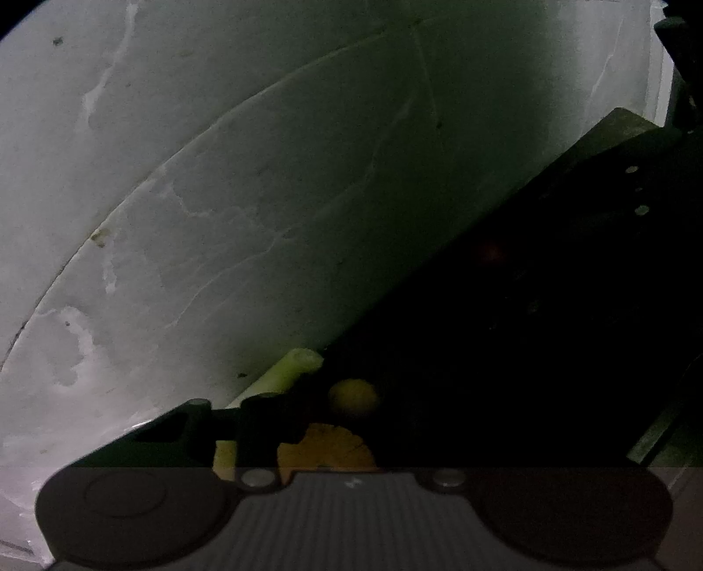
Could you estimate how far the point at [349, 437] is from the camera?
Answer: 0.137 metres.
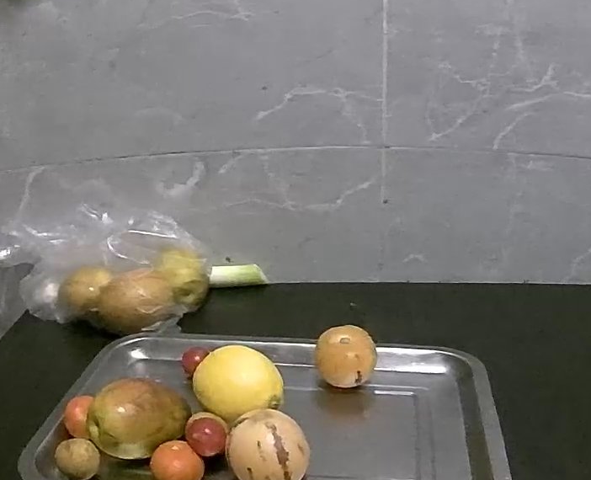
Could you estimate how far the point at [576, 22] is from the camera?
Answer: 0.571 metres.
